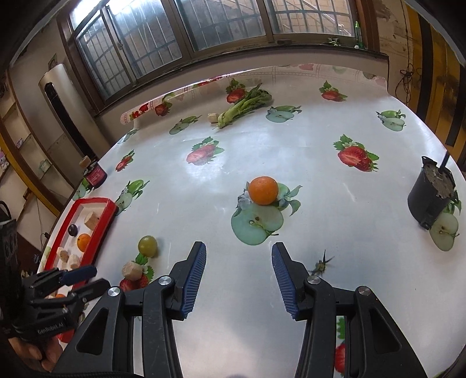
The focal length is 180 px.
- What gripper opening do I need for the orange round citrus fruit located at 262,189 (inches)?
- Approximately 1.4 in
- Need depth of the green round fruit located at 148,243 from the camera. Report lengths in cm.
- Approximately 19.9 cm
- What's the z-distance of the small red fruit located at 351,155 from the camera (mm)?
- Approximately 232 mm
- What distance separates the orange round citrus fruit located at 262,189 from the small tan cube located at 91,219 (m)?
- Approximately 0.318 m
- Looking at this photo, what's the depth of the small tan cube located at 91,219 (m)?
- Approximately 0.257 m
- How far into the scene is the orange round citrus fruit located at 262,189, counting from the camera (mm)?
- Approximately 201 mm
